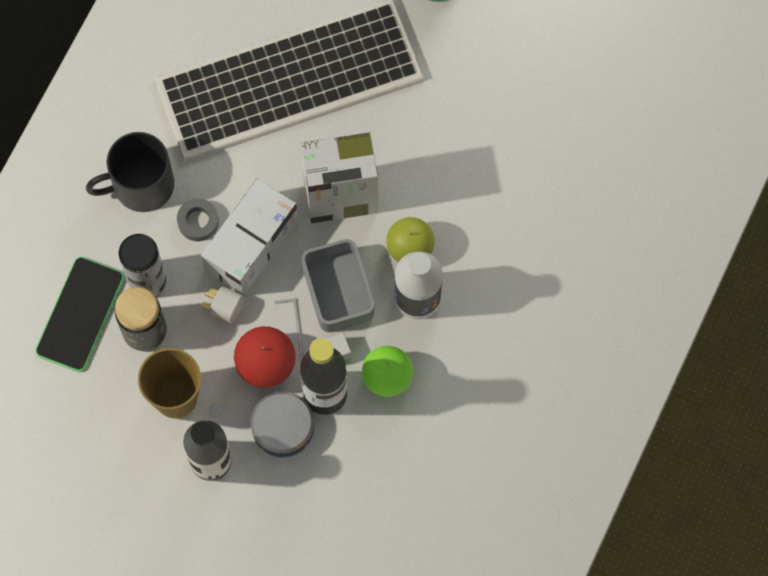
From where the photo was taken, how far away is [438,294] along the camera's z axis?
322.5 centimetres

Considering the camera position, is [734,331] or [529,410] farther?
[734,331]

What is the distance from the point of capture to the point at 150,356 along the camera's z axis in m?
3.17

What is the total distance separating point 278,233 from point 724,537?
43.93 inches

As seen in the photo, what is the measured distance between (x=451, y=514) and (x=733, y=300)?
1.05 meters

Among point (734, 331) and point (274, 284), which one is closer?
point (274, 284)

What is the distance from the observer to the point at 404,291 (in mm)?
3189

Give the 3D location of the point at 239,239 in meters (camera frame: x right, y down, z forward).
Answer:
(-0.195, -0.066, 3.247)

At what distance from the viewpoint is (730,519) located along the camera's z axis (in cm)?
398.6

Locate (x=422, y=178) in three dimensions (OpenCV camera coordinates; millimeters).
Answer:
(54, -154, 3352)

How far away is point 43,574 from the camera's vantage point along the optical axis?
3.19m

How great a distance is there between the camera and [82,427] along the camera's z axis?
3249 millimetres

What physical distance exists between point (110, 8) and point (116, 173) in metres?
0.25

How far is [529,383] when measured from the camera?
326.8cm

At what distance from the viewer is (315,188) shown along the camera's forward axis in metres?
3.19

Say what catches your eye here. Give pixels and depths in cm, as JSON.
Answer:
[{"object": "mug", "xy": [137, 173], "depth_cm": 334.9}, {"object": "jar", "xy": [140, 319], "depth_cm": 317.2}]

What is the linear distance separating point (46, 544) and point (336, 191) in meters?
0.61
